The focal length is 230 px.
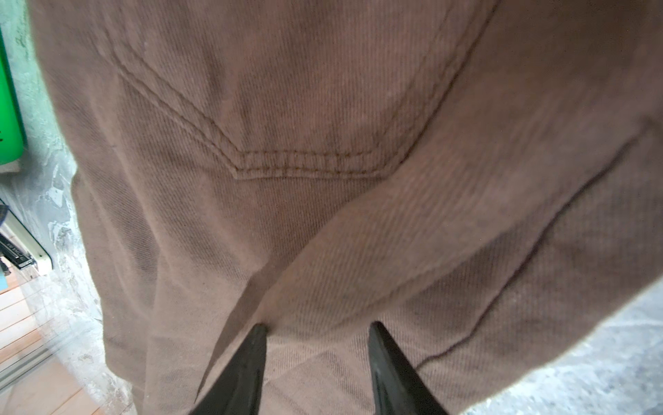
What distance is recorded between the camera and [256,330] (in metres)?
0.086

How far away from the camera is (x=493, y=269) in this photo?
81 mm

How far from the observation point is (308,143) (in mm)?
86

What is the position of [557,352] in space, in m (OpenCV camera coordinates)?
(0.081, 0.046, 0.077)

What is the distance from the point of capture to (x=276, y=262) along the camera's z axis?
0.110 m

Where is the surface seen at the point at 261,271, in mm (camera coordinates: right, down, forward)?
(-27, 32, 117)

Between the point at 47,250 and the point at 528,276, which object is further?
the point at 47,250

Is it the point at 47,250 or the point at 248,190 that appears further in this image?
the point at 47,250

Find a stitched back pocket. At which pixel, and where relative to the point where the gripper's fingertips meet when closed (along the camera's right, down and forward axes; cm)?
[305,118], offset (-0.3, -7.9, -1.1)

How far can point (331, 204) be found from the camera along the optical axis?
0.091 meters

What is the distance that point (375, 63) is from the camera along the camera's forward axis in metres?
0.069

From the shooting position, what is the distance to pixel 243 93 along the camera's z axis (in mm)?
85

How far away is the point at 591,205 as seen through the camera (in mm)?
65

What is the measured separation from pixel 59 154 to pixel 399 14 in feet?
0.933

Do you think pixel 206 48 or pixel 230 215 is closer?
pixel 206 48

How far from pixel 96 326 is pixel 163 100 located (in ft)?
1.397

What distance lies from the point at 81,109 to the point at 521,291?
7.55 inches

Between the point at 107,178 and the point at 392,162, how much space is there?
0.147 metres
